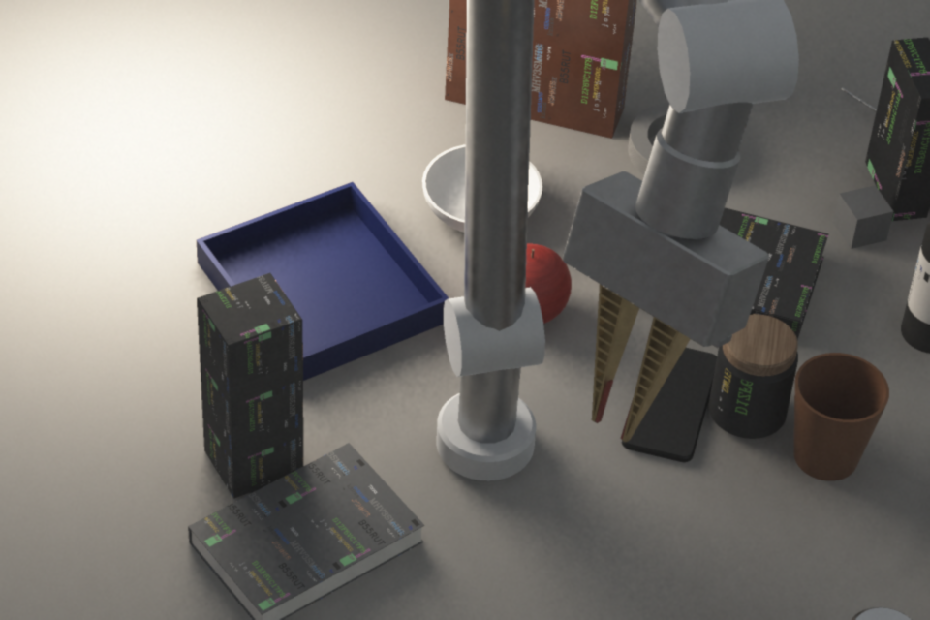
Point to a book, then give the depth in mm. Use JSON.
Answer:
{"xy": [305, 535], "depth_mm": 2161}

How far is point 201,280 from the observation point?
2418 millimetres

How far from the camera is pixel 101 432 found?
226.9 centimetres

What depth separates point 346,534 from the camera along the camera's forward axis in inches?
85.19

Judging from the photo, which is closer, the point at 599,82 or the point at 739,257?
the point at 739,257

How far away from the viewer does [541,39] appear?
2531mm

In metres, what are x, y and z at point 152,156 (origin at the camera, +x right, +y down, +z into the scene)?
(-0.336, -0.165, 2.546)

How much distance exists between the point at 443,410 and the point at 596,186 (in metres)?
0.584

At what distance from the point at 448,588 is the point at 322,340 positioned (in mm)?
329

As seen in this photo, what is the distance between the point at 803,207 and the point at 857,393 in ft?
1.084

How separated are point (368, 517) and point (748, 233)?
54.2cm

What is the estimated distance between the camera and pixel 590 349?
2375 millimetres

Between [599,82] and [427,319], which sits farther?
[599,82]

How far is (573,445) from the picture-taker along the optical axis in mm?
2285

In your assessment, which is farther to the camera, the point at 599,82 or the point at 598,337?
the point at 599,82

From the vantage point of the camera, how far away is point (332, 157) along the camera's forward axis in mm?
2558

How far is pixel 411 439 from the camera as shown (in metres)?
2.281

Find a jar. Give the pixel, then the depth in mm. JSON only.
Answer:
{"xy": [755, 379], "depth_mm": 2236}

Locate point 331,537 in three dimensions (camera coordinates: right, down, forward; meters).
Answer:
(-0.121, 0.207, 2.161)
